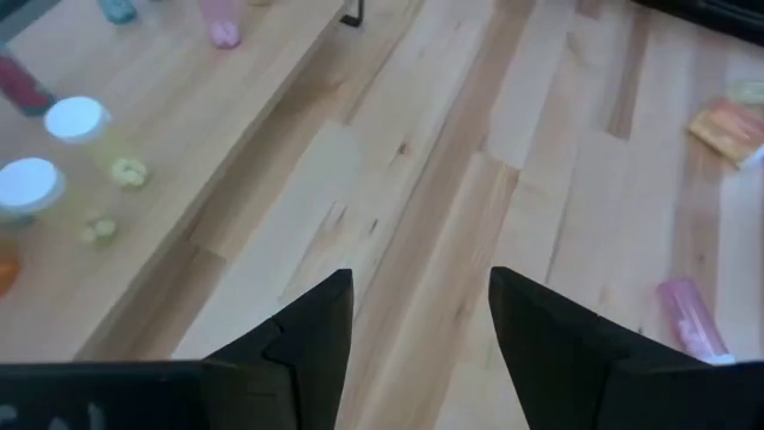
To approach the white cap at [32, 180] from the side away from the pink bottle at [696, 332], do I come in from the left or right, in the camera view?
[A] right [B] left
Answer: [B] left
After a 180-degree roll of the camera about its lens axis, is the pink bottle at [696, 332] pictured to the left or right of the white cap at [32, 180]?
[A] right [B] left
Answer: [B] left
